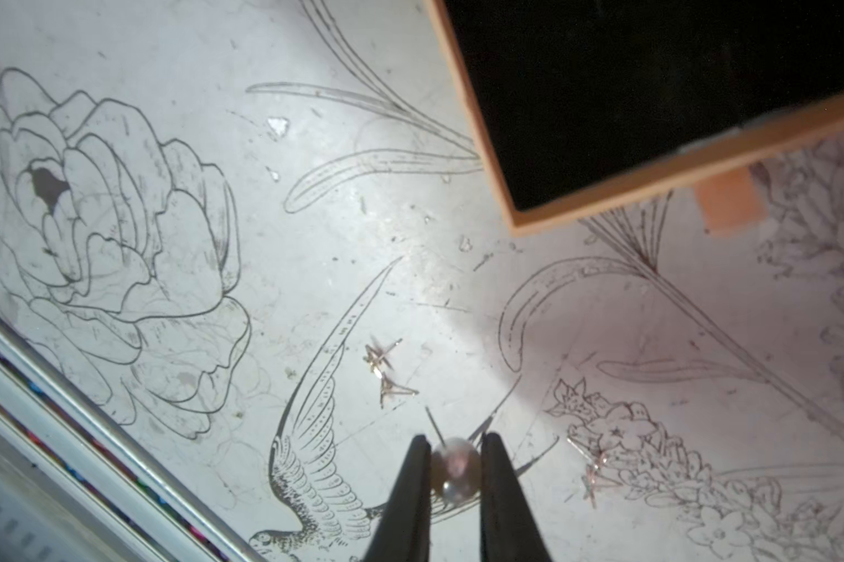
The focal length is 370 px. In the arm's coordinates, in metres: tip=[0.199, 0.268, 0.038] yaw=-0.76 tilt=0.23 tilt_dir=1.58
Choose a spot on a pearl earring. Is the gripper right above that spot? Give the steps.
Pearl earring: at (455, 471)
Spot straight below the gripper: (457, 455)
Offset right in the picture ≈ 0.000 m
Offset up in the picture ≈ -0.003 m
Picture right, in the arm's axes = (cos(yaw), sin(yaw)) = (cos(-0.76), sin(-0.76)) = (0.725, -0.689)
Picture up, in the arm's axes = (-sin(yaw), cos(yaw)) = (0.689, 0.725)
Move = offset right × picture right + offset up × picture up = 0.000 × (0.725, -0.689) + (-0.003) × (0.689, 0.725) = (-0.002, -0.002) m
New position = tip + move = (0.199, 0.268) + (-0.002, -0.002) = (0.197, 0.266) m
Distance to move = √((-0.002)² + (-0.002)²) = 0.003 m
Lined up (within 0.02 m)? 0.003 < 0.02, so yes
